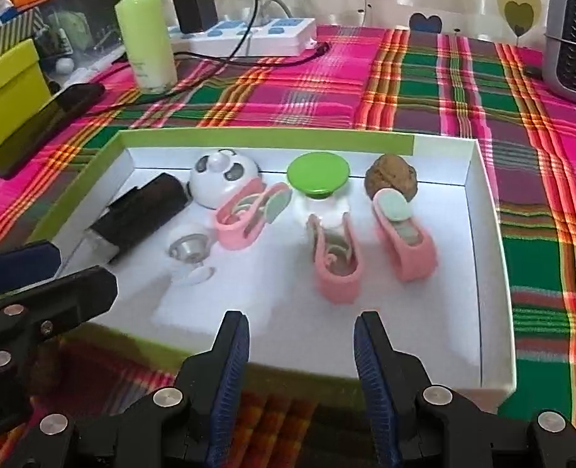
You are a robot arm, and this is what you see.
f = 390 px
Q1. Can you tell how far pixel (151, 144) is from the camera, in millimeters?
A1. 256 millimeters

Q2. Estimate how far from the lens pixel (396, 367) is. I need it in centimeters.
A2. 9.0 centimeters

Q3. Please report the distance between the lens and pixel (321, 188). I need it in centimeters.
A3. 19.1 centimeters

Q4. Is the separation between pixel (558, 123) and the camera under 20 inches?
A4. yes

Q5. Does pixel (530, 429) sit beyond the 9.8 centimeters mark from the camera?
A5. no

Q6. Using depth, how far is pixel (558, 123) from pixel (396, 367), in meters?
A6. 0.299 meters

